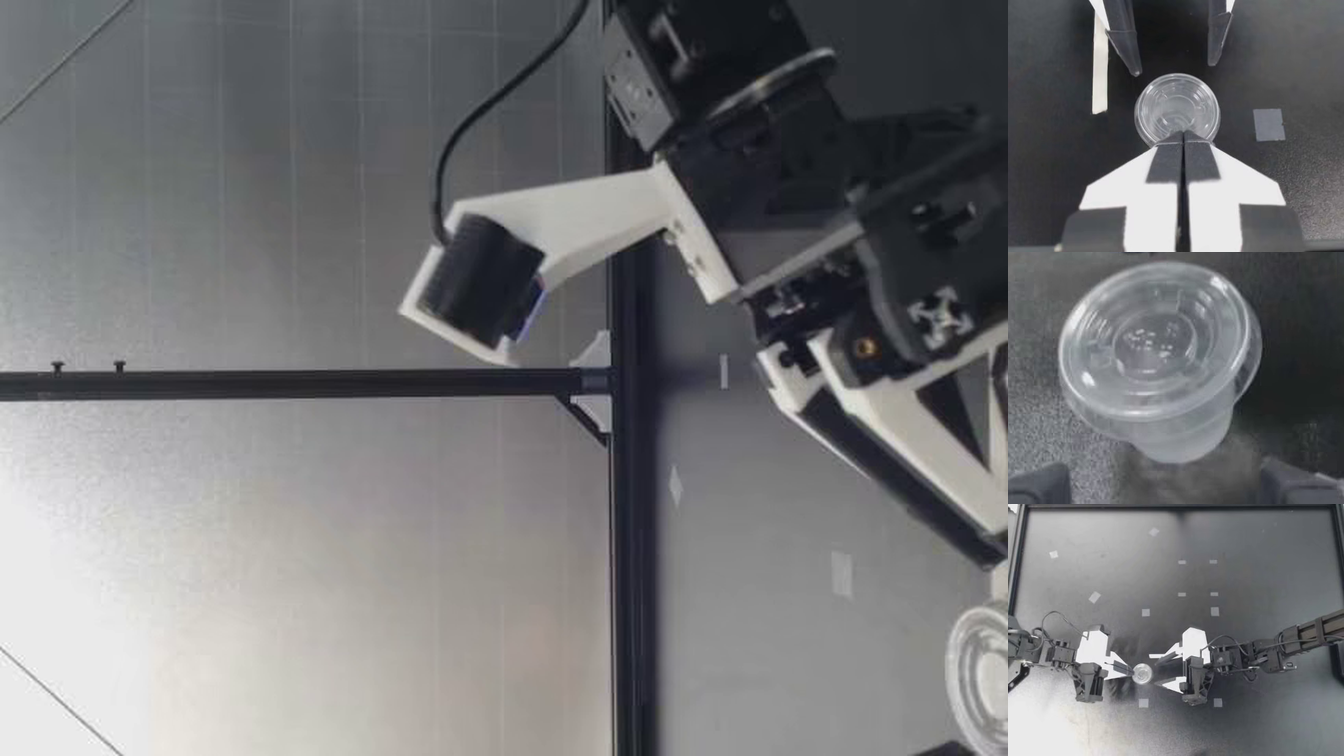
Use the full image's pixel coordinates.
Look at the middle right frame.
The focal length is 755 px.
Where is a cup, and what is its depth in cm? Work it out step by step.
Pixel: (1157, 353)
Endpoints: (1115, 438), (1201, 267)
Size in pixels = √((1201 − 1115)² + (438 − 267)²) = 191 px
Real size ≈ 4.2 cm
Depth = focal length × real size / size in pixels = 755 × 4.2 / 191 = 16.6 cm
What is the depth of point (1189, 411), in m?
0.15
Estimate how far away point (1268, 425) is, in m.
0.19
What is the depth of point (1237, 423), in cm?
19.1
